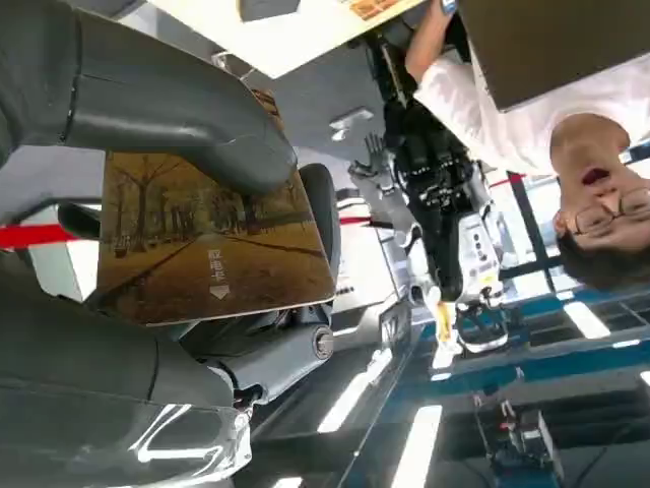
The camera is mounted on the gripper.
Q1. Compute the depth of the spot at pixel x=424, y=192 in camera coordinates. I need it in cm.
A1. 214.3 centimeters

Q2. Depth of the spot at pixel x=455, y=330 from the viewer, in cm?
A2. 226.8 centimeters

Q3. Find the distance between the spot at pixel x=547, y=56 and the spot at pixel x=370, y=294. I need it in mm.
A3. 7585 millimeters

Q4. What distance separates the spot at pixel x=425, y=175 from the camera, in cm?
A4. 216.6 centimeters

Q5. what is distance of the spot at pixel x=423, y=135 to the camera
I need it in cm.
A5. 220.4 centimeters

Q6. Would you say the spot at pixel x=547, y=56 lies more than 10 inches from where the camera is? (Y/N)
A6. Y

